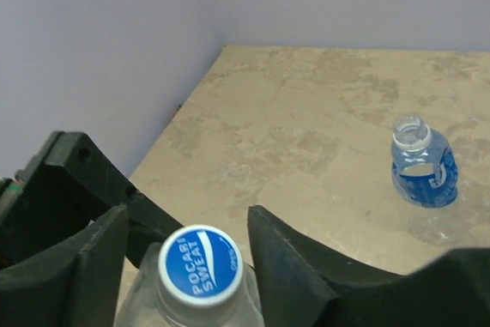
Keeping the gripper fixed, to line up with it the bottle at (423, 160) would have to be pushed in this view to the left.
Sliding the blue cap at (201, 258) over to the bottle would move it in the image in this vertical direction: up.
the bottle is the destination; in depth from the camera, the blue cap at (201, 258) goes farther
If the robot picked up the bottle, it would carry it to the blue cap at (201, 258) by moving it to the left in the frame.
